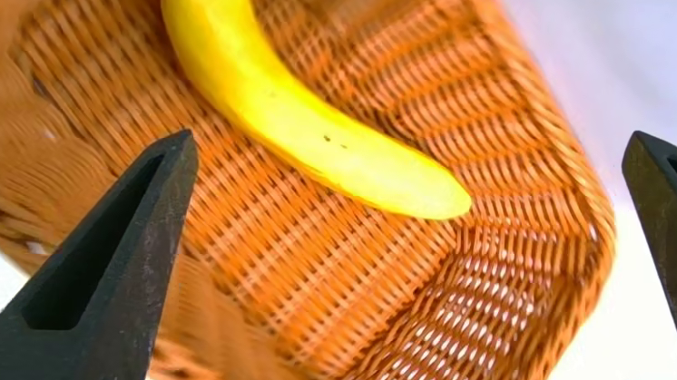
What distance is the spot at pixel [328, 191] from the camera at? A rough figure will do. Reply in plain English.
From the viewpoint of this photo, the spot at pixel [328, 191] is 30 centimetres away.
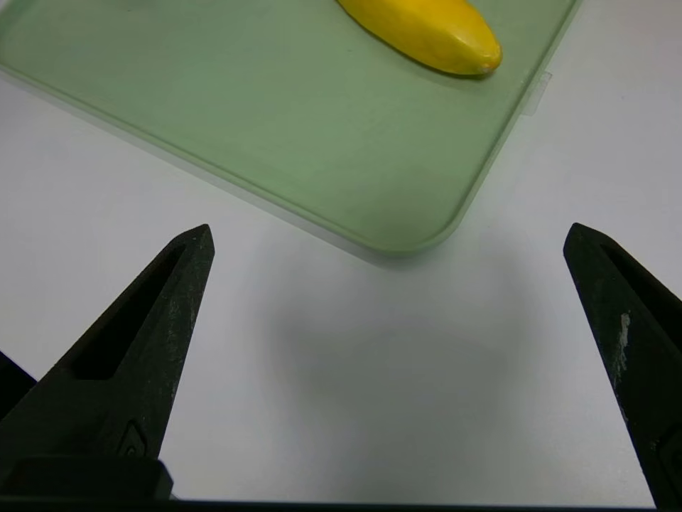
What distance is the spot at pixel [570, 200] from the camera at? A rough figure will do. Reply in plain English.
From the viewpoint of this photo, the spot at pixel [570, 200] is 22 centimetres away.
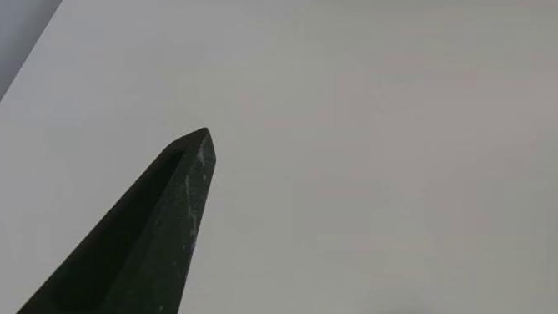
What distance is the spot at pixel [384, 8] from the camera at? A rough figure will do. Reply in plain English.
From the viewpoint of this photo, the spot at pixel [384, 8] is 39 centimetres away.
